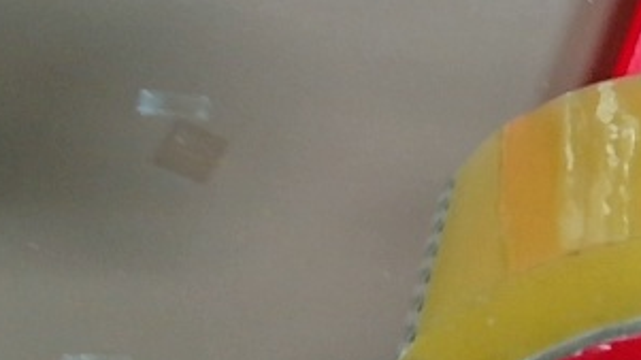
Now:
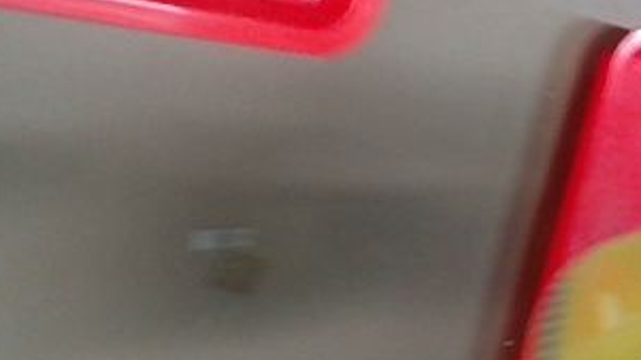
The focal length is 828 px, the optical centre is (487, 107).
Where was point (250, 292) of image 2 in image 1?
[205, 179]
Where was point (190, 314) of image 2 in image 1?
[127, 193]
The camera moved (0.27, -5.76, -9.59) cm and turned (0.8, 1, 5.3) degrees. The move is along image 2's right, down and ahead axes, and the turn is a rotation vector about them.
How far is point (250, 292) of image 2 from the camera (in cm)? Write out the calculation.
Same point in image 1: (205, 179)
Lens distortion: small
Without the rotation = (205, 179) rotated by (-0.8, -1, -5.3) degrees = (197, 218)
Disparity in y = 218 − 292 = -74 px
Pixels from centre = 218 − 107 = 111 px
Depth = (focal length × move down − pixels from centre × move ahead) / disparity = (828 × (-5.76) − 111 × (-9.59)) / (-74) = (-4769.28 − (-1064.49)) / (-74) = -3704.79 / (-74) = 50.1 cm
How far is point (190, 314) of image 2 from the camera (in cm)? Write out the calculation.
Same point in image 1: (127, 193)
Lens distortion: small
Without the rotation = (127, 193) rotated by (-0.8, -1, -5.3) degrees = (119, 239)
Disparity in y = 239 − 314 = -75 px
Pixels from centre = 239 − 107 = 132 px
Depth = (focal length × move down − pixels from centre × move ahead) / disparity = (828 × (-5.76) − 132 × (-9.59)) / (-75) = (-4769.28 − (-1265.88)) / (-75) = -3503.4 / (-75) = 46.7 cm
